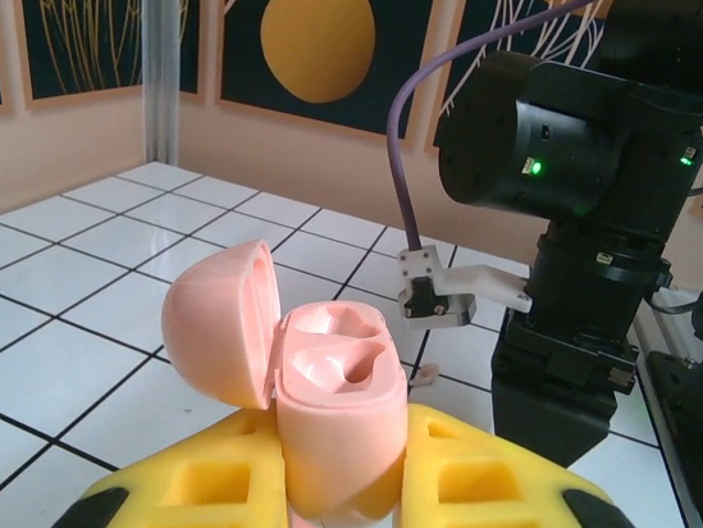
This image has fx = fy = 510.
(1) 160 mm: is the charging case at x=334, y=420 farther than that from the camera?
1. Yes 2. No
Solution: 2. No
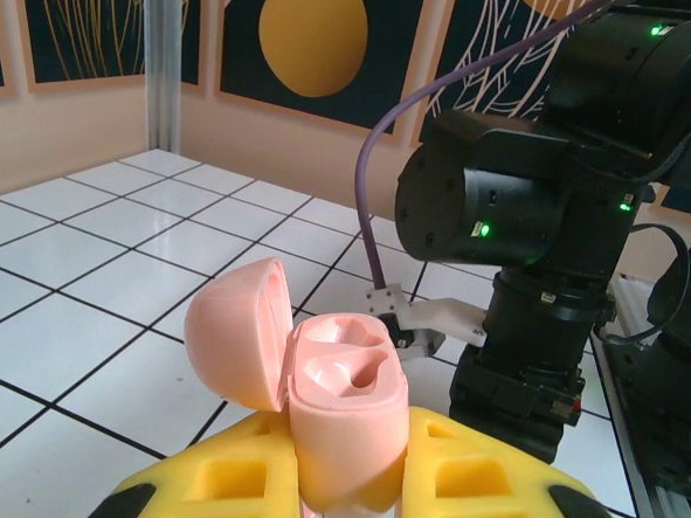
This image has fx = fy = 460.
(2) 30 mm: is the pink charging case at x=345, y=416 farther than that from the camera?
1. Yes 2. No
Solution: 1. Yes
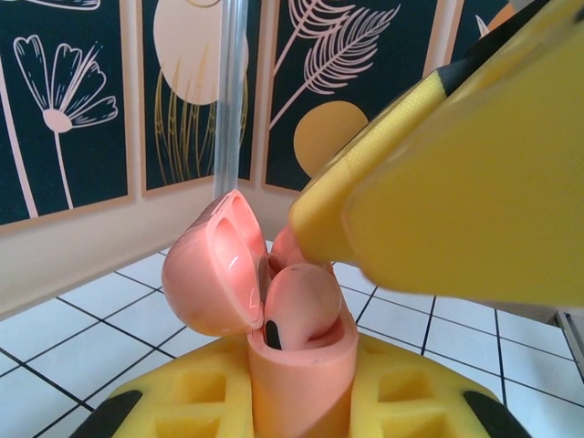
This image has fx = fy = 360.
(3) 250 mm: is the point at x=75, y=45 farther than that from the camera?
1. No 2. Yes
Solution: 2. Yes
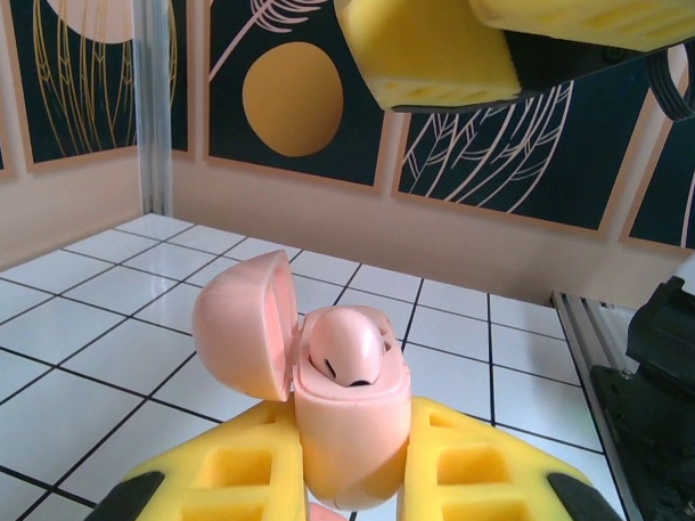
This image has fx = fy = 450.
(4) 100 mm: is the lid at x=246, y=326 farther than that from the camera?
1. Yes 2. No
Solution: 2. No
